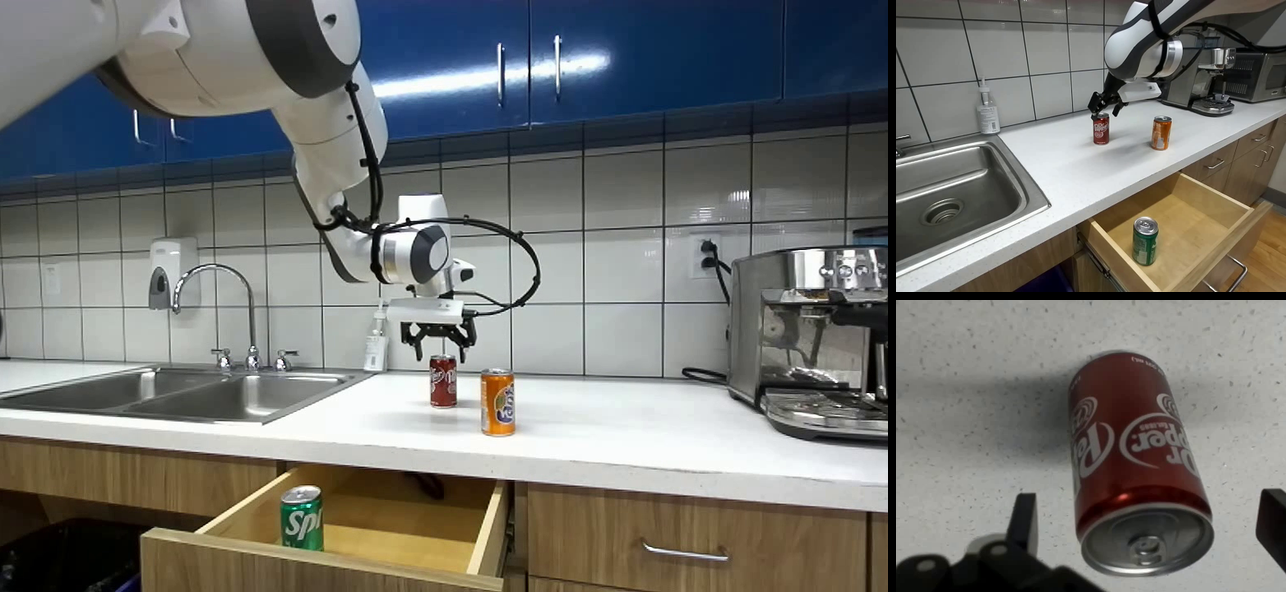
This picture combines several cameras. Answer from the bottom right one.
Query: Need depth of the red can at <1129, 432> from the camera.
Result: 17.6 centimetres
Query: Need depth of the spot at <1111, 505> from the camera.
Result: 15.6 centimetres
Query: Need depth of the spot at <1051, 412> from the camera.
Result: 24.9 centimetres
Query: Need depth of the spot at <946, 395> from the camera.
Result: 23.4 centimetres
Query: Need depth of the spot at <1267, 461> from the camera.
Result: 29.6 centimetres
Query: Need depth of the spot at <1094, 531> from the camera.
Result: 16.0 centimetres
